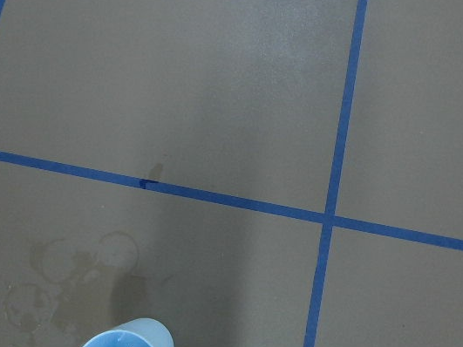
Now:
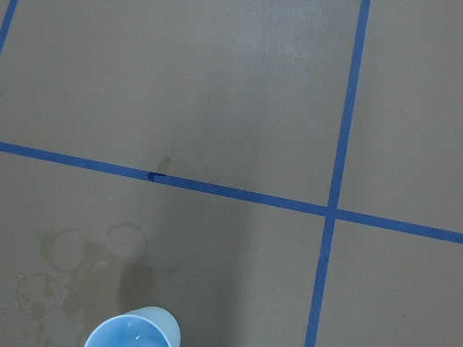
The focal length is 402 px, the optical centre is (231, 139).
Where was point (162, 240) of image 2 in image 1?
[155, 249]
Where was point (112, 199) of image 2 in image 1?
[102, 207]
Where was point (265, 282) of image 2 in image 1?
[261, 292]
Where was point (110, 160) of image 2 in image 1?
[100, 167]
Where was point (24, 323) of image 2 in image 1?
[14, 336]
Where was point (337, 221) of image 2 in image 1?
[334, 228]
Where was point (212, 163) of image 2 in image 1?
[205, 169]
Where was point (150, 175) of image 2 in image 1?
[142, 182]
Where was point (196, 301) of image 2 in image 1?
[190, 311]
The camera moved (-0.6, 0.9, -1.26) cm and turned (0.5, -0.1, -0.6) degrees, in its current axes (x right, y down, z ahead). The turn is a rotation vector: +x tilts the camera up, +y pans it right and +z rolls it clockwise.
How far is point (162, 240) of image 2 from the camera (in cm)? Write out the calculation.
In image 1: (155, 249)
Lens distortion: small
Without the rotation = (155, 249) rotated by (-0.5, 0.1, 0.6) degrees = (154, 252)
Shift in y = 252 - 240 = 12 px
Pixels from centre = 252 - 139 = 113 px
Depth = (focal length * move down - pixels from centre * move ahead) / shift = (402 * 0.9 - 113 * (-1.26)) / 12 = (361.8 - (-142.38)) / 12 = 504.18 / 12 = 42.0 cm
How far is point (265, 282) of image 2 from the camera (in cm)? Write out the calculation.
In image 1: (261, 292)
Lens distortion: small
Without the rotation = (261, 292) rotated by (-0.5, 0.1, 0.6) degrees = (260, 296)
Shift in y = 296 - 282 = 14 px
Pixels from centre = 296 - 139 = 157 px
Depth = (focal length * move down - pixels from centre * move ahead) / shift = (402 * 0.9 - 157 * (-1.26)) / 14 = (361.8 - (-197.82)) / 14 = 559.62 / 14 = 40.0 cm
